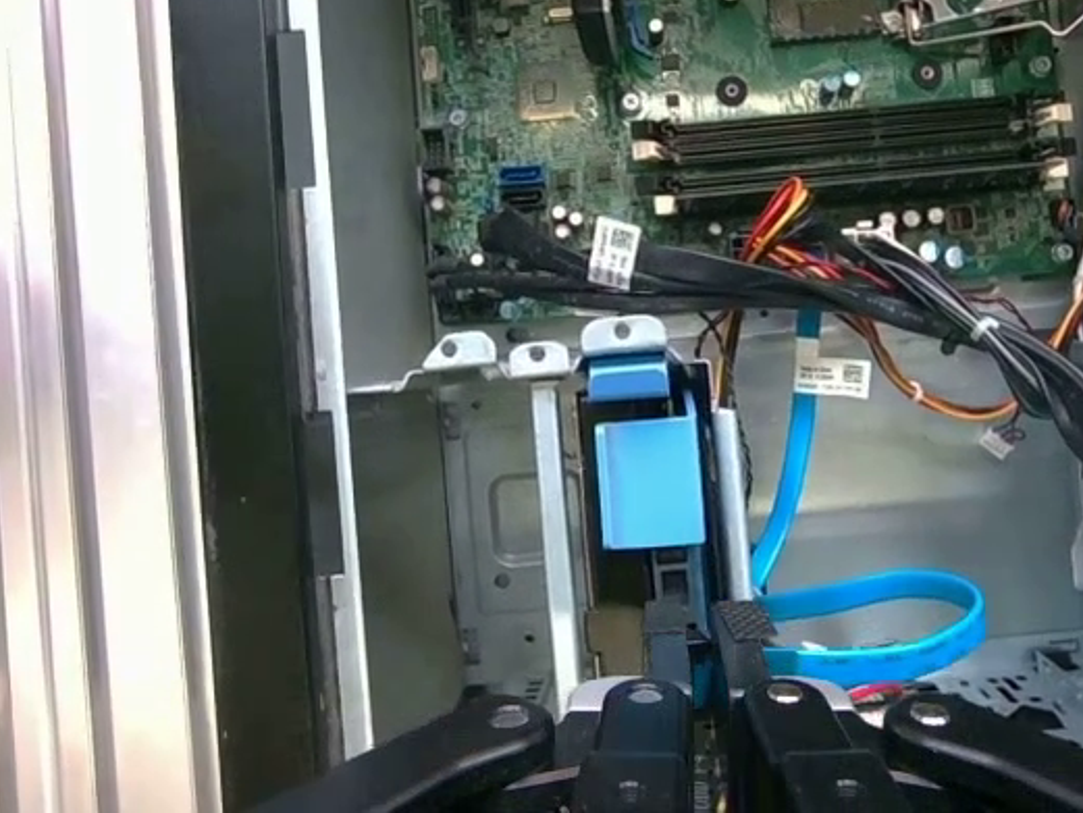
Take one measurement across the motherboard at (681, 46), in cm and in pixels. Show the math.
True size ≈ 24.3 cm
Edge pixels: (416, 46), (1052, 46)
Apparent size = 1052 − 416 = 636 px
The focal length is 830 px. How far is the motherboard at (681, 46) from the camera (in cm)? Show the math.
Distance = focal length × true size / apparent size = 830 × 24.3 / 636 = 31.7 cm
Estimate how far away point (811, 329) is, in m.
0.266
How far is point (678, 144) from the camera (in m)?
0.305
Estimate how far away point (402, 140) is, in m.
0.292
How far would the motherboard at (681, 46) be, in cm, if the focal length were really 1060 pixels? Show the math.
Distance = focal length × true size / apparent size = 1060 × 24.3 / 636 = 40.5 cm
